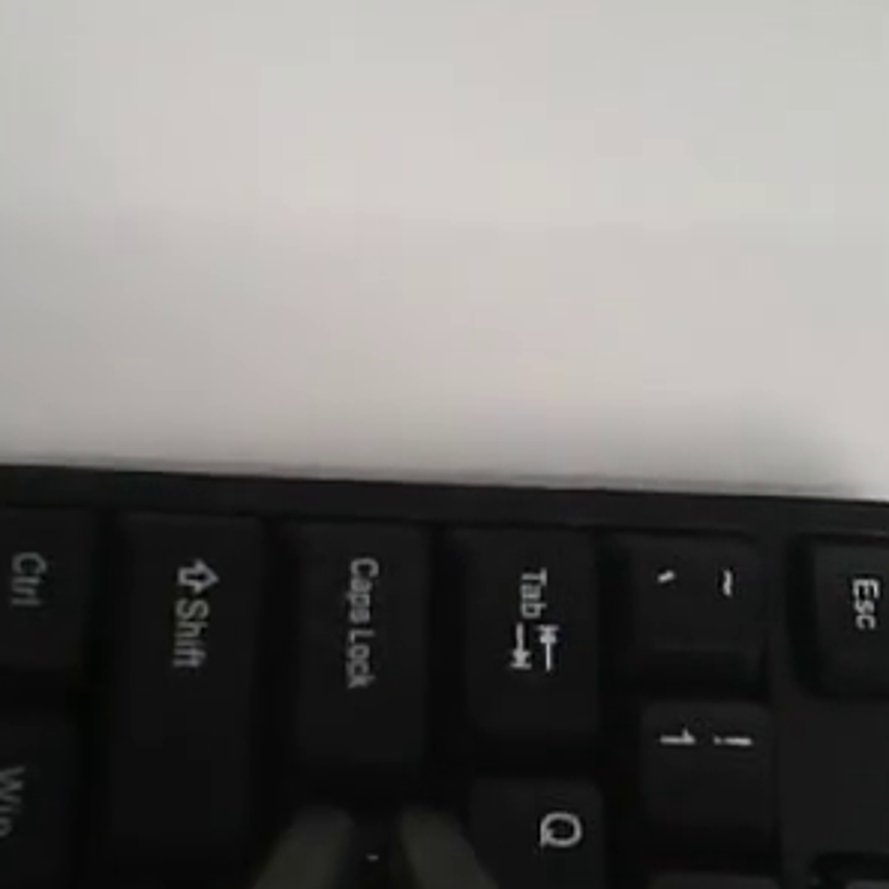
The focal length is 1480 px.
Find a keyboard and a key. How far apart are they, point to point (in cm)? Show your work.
Keyboard: pixel (719, 728), depth ≈ 16.3 cm
Key: pixel (190, 617), depth ≈ 16.4 cm
Difference across the image ≈ 6.0 cm
Depth difference = 16.4 - 16.3 = 0.1 cm
Distance = sqrt(difference across the image^2 + depth difference^2) = sqrt(6.0^2 + 0.1^2) = 6.0 cm
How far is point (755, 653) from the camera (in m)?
0.167
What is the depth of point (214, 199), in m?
0.205
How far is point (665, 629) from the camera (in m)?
0.167
